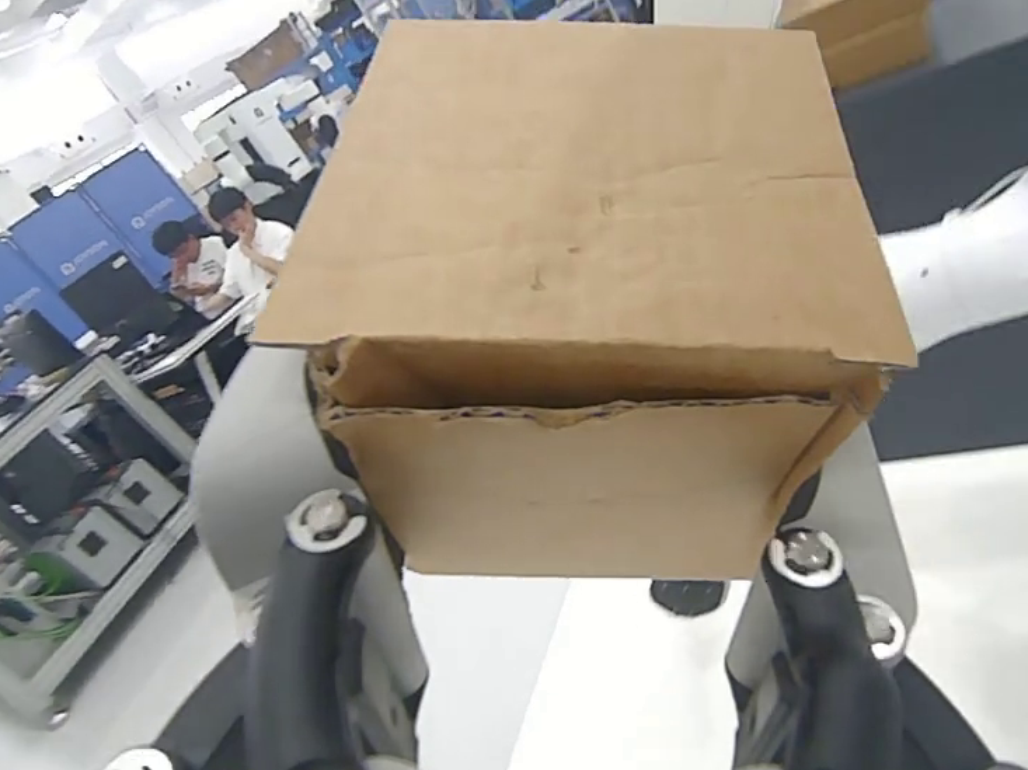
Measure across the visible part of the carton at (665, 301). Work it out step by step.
True span: about 8.3 cm
Endpoints: (272, 294), (900, 306)
Apparent span = sqrt((900 - 272)^2 + (306 - 294)^2) = 628 px
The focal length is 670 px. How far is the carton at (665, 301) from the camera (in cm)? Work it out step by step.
Depth = focal length * true span / apparent span = 670 * 8.3 / 628 = 8.9 cm
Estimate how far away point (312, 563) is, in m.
0.082
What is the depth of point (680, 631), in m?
0.725
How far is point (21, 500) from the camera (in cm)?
300.9
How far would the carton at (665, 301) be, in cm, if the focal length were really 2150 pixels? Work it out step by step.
Depth = focal length * true span / apparent span = 2150 * 8.3 / 628 = 28.4 cm
